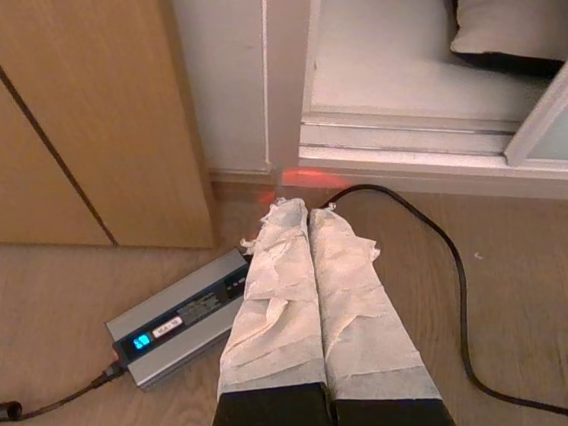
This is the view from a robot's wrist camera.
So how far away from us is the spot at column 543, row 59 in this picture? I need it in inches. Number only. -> 31.1
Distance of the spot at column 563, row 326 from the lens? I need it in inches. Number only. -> 29.7
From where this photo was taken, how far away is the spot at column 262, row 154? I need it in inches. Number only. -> 30.4
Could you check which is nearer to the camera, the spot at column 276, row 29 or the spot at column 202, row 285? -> spot at column 276, row 29
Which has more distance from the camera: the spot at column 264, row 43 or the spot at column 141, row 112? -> spot at column 264, row 43
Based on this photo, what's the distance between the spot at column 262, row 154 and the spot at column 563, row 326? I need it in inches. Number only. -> 20.6
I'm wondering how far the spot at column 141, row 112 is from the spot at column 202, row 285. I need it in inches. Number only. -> 11.8
